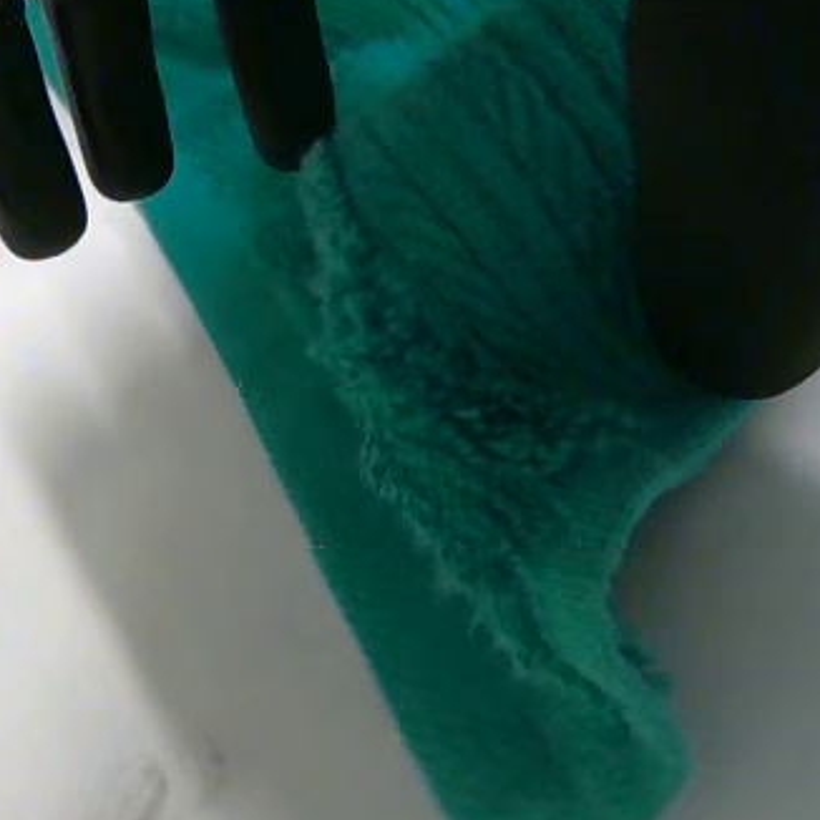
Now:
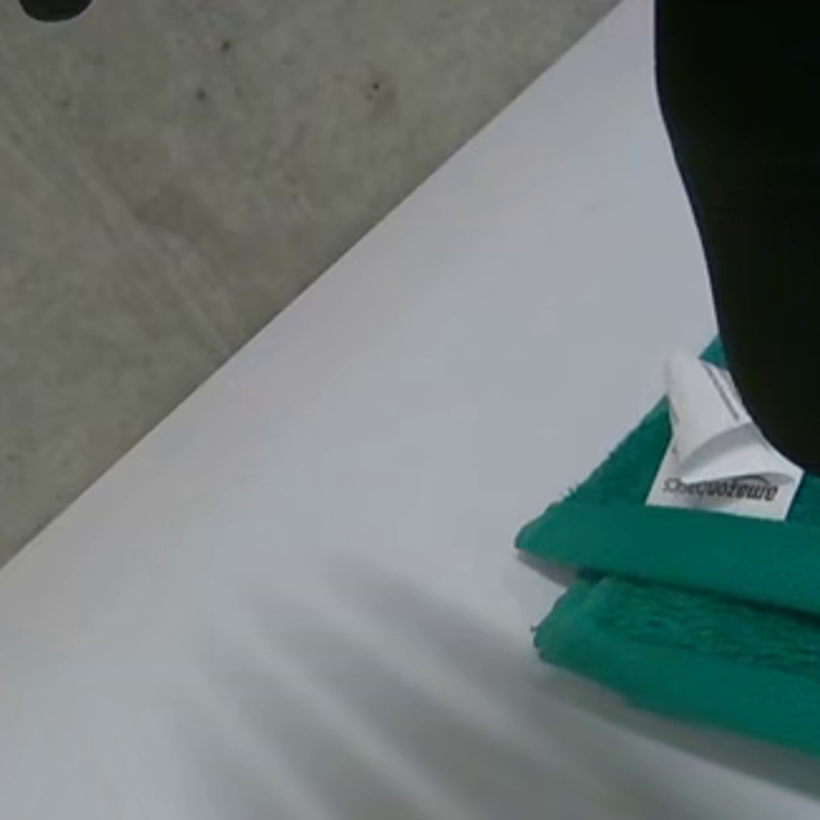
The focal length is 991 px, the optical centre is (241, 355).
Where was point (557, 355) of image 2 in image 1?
out of view
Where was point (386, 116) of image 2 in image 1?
out of view
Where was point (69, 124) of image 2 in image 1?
out of view
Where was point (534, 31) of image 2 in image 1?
out of view
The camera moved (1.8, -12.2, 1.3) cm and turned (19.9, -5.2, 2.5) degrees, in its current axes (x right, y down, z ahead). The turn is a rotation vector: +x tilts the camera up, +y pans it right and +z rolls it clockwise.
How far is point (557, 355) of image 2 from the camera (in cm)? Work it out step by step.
Same point in image 1: out of view, so can't triangulate
Depth ≈ 38.5 cm
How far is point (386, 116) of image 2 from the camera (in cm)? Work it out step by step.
Same point in image 1: out of view, so can't triangulate
Depth ≈ 72.7 cm
